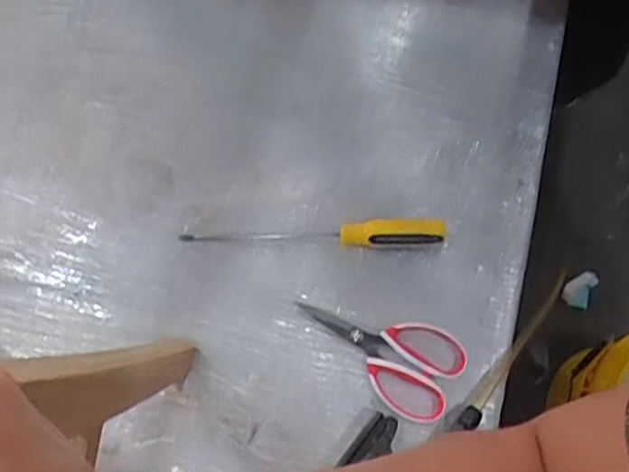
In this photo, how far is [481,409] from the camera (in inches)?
27.00

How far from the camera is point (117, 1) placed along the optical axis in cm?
82.3

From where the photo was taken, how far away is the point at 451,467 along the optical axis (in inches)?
11.18

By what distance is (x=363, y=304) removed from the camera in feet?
2.32

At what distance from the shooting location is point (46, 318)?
28.24 inches

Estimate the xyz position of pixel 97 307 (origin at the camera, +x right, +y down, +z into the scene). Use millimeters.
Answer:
(-238, 79, 714)

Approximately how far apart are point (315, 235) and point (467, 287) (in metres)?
0.18

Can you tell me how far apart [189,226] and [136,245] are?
6.3 centimetres

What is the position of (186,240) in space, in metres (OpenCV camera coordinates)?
(-0.143, 0.005, 0.733)

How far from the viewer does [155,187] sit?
2.439 ft

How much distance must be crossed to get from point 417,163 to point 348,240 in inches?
4.53

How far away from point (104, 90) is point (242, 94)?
0.17 meters

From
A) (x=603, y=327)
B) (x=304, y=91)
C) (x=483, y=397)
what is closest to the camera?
(x=483, y=397)

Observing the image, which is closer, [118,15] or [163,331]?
[163,331]

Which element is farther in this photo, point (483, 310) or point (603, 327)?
point (603, 327)

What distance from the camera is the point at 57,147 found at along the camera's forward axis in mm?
740

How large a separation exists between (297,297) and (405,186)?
0.576 feet

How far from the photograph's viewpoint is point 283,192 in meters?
0.73

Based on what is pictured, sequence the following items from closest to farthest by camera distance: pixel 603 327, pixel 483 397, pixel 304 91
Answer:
pixel 483 397
pixel 304 91
pixel 603 327

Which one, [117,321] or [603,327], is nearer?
[117,321]

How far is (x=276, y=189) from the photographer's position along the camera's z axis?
73.5 cm

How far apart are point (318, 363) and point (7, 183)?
1.343ft

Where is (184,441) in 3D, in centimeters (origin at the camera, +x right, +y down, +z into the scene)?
(-13.5, 21.5, 68.2)
